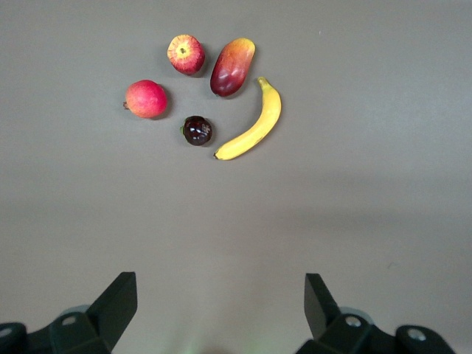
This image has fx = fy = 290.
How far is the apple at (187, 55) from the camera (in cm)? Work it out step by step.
True span ≈ 7.1 cm
Edges: (172, 40), (200, 68)
Span in pixels = √((200 − 172)² + (68 − 40)²) = 40 px
Distance from the camera = focal length × true span ÷ span in pixels = 290 × 7.1 ÷ 40 = 51.5 cm
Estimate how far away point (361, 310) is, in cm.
66.3
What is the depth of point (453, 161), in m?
0.60
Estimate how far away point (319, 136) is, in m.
0.61
